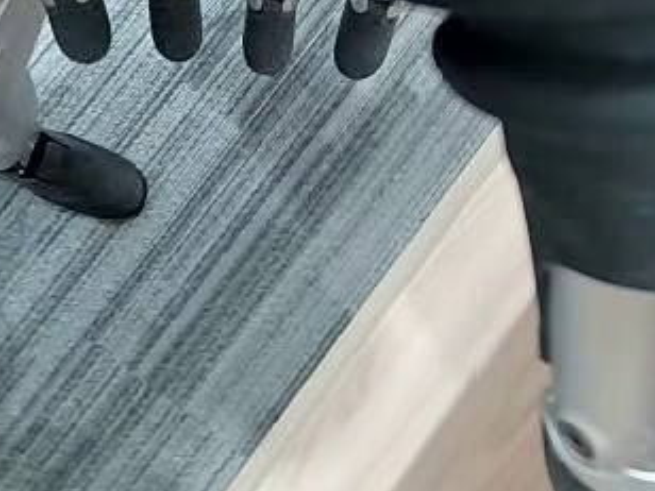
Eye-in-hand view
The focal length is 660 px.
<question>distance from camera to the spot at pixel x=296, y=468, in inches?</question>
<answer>22.0 in</answer>
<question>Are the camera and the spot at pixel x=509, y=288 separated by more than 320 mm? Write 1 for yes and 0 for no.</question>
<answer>1</answer>
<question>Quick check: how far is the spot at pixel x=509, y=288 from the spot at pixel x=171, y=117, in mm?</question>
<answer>331 mm</answer>
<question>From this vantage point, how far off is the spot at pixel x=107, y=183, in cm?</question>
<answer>55.0 cm</answer>
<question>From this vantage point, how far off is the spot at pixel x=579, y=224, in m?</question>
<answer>0.063 m</answer>
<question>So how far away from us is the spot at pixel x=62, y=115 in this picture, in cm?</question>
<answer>56.5 cm</answer>
